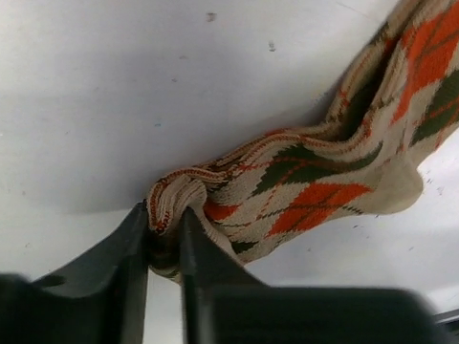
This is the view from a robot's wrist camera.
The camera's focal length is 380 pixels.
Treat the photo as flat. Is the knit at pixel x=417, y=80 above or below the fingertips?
Above.
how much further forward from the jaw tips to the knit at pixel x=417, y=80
39 mm.
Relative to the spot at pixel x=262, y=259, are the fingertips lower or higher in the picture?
Higher.
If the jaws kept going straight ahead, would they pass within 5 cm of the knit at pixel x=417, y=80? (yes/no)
No.
